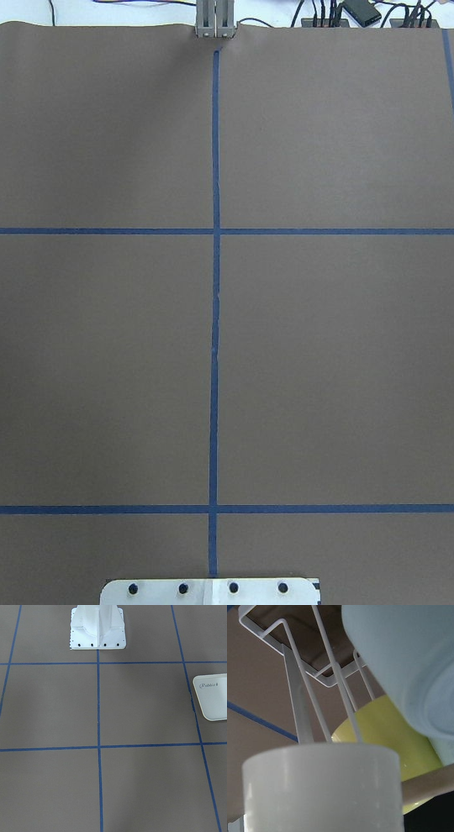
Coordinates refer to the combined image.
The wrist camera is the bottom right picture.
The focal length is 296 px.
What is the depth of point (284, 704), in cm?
36.6
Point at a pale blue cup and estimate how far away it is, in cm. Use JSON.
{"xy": [426, 651], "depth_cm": 10.3}
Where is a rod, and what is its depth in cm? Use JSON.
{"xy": [452, 772], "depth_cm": 15.6}
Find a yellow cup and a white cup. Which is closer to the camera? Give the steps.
Yellow cup: at (382, 729), depth ≈ 22.5 cm
White cup: at (323, 818), depth ≈ 8.7 cm
Comparison: 8.7 < 22.5
Closer to the camera: white cup
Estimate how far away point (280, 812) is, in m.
0.090
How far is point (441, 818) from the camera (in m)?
0.547
